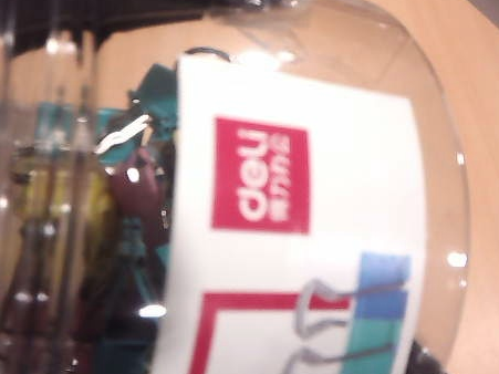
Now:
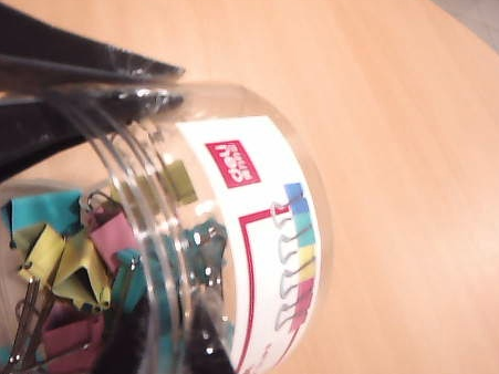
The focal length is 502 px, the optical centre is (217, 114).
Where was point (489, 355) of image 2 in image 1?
out of view
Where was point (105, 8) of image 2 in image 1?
out of view
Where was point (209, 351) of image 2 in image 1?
on the gripper
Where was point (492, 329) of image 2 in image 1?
out of view
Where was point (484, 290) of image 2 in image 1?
out of view
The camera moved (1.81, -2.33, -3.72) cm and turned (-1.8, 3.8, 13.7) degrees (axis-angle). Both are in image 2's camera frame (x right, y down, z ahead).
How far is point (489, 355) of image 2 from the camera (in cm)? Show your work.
Same point in image 1: out of view, so can't triangulate
Depth ≈ 36.6 cm
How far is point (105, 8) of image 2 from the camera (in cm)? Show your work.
Same point in image 1: out of view, so can't triangulate
Depth ≈ 45.0 cm
